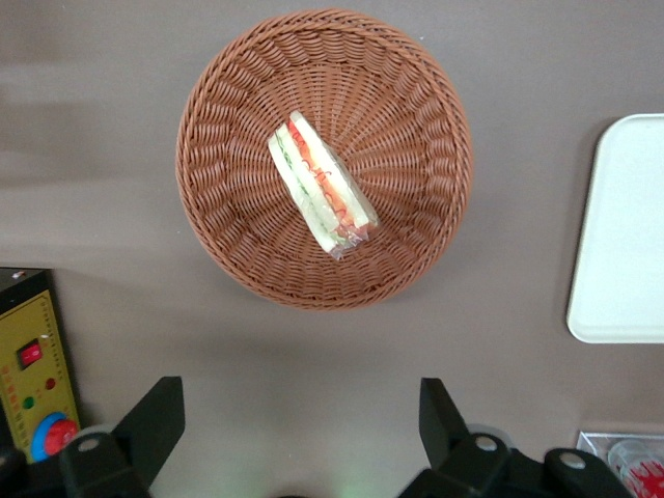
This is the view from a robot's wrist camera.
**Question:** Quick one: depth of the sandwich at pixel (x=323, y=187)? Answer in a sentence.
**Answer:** It's 35.5 centimeters away.

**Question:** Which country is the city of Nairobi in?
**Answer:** Kenya

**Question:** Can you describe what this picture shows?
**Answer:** Seen from above, a wrapped sandwich lies in a round brown wicker basket on a grey surface, with a white tray to the right, a yellow control box to the left and black gripper fingers at the bottom.

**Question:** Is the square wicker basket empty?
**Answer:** The basket is round, and it isn't empty

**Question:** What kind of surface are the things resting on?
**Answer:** A smooth, plain grey surface

